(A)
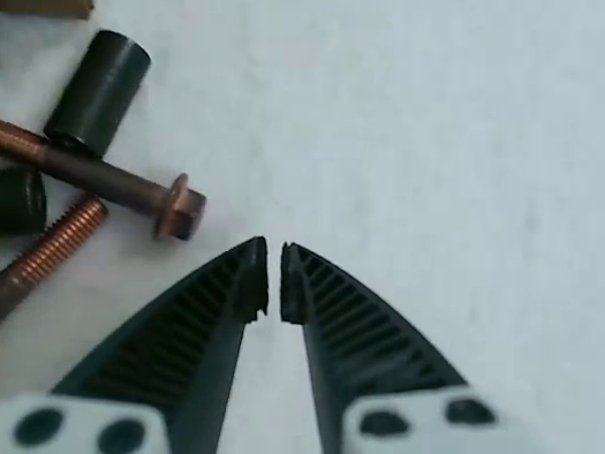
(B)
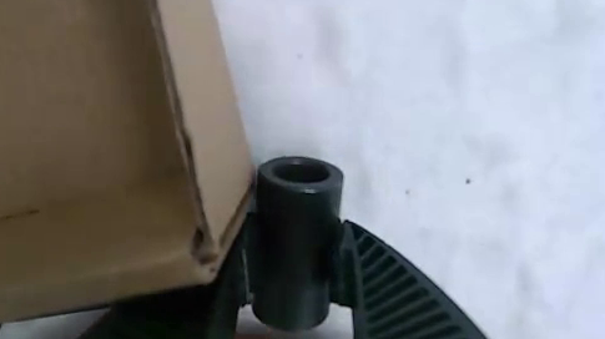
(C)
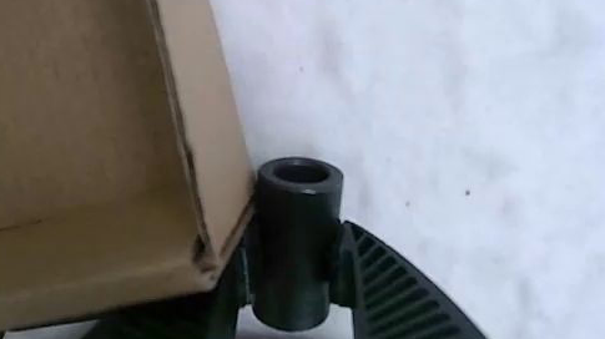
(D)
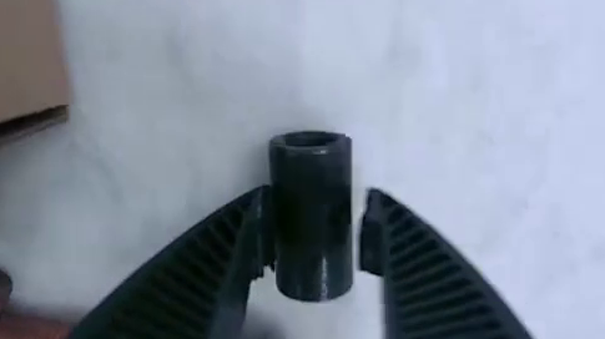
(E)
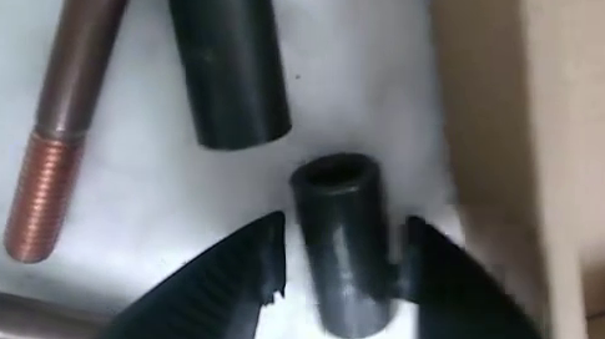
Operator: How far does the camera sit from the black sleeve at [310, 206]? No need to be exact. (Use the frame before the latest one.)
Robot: ~12 centimeters
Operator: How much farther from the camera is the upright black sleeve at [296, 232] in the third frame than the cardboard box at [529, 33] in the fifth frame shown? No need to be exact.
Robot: 3 centimeters
